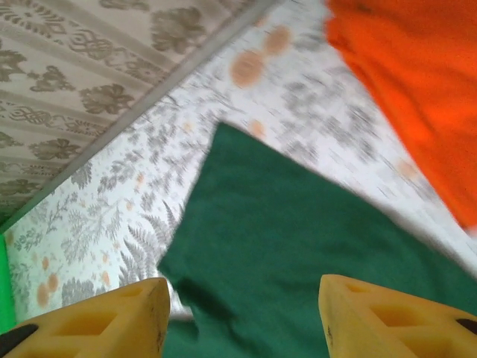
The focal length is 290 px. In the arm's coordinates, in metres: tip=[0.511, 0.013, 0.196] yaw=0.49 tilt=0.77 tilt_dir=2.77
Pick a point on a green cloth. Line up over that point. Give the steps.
Green cloth: pixel (267, 227)
Going straight down, the gripper lands at: (354, 242)
Offset right in the picture ≈ -0.080 m
Offset up in the picture ≈ 0.012 m
Picture right, in the arm's axes = (cos(yaw), sin(yaw)) = (cos(0.49), sin(0.49)) = (0.882, 0.471)
Picture up, in the arm's axes = (-sin(yaw), cos(yaw)) = (-0.471, 0.882)
Move = offset right · picture right + offset up · picture up = -0.080 · (0.882, 0.471) + 0.012 · (-0.471, 0.882) = (-0.076, -0.027) m
Goal = tip + move = (0.511, 0.013) + (-0.076, -0.027) = (0.435, -0.014) m
Distance to move = √((-0.076)² + (-0.027)²) = 0.081 m
Lined up before the move (within 0.02 m)? 0.081 ≥ 0.02, so no
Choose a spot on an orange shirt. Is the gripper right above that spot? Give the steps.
Orange shirt: pixel (410, 48)
Going straight down, the gripper lands at: (354, 242)
Offset right in the picture ≈ 0.052 m
Offset up in the picture ≈ 0.139 m
Picture right, in the arm's axes = (cos(yaw), sin(yaw)) = (cos(0.49), sin(0.49)) = (0.882, 0.471)
Picture up, in the arm's axes = (-sin(yaw), cos(yaw)) = (-0.471, 0.882)
Move = offset right · picture right + offset up · picture up = 0.052 · (0.882, 0.471) + 0.139 · (-0.471, 0.882) = (-0.020, 0.147) m
Goal = tip + move = (0.511, 0.013) + (-0.020, 0.147) = (0.491, 0.160) m
Distance to move = √((-0.020)² + 0.147²) = 0.148 m
Lined up (within 0.02 m)? 0.148 ≥ 0.02, so no
